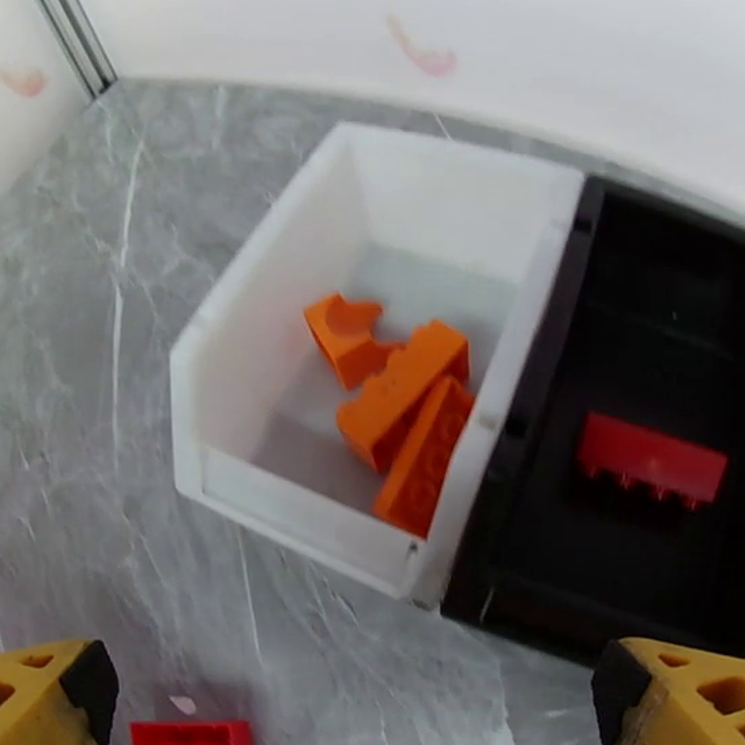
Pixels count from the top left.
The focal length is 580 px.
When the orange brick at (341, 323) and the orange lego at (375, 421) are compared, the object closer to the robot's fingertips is the orange lego.
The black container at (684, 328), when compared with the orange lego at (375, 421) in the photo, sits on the right.
